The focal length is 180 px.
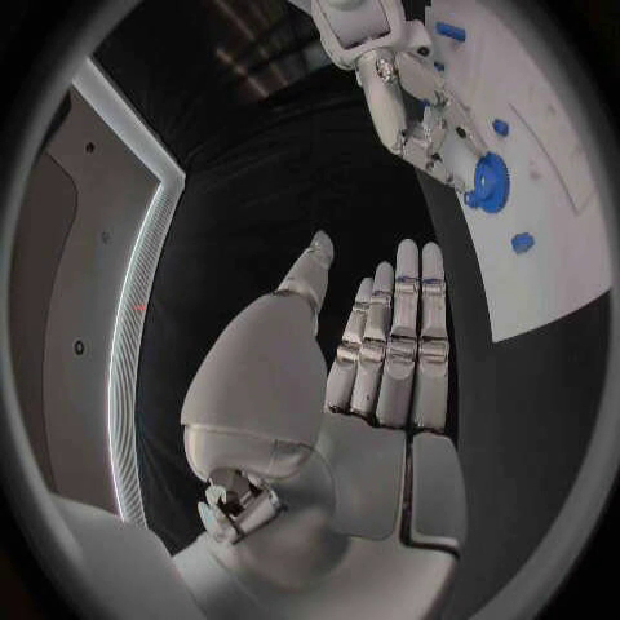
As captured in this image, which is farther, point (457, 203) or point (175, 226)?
point (175, 226)

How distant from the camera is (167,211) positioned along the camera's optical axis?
1104 millimetres

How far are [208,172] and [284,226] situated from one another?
1.113m

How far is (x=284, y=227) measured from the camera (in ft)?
2.747

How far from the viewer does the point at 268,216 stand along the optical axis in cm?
88.9

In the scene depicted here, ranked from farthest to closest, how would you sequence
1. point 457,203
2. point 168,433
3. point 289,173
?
point 289,173
point 168,433
point 457,203

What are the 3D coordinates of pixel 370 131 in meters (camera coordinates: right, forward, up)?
(0.389, 0.930, 0.993)

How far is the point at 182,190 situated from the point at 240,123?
0.751 meters

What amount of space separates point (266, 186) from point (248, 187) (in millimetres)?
148

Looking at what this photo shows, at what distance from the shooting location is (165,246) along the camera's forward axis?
107.0 cm

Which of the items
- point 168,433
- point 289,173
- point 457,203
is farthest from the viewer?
point 289,173

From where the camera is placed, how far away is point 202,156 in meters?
1.244

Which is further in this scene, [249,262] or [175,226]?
[175,226]

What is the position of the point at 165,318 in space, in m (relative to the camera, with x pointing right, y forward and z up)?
(-0.920, 0.861, -0.038)

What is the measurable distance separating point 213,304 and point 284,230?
46.9cm

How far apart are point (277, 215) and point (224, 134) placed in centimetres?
115.7

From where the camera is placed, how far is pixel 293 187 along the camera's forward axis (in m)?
0.906

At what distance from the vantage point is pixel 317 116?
1.105 m

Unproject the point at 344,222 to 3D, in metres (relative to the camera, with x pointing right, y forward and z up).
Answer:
(0.141, 0.763, 0.325)

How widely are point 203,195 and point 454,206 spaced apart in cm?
155.9

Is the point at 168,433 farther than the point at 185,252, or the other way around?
the point at 185,252

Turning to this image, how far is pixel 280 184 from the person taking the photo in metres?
0.943

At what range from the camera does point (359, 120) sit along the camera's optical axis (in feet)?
3.247
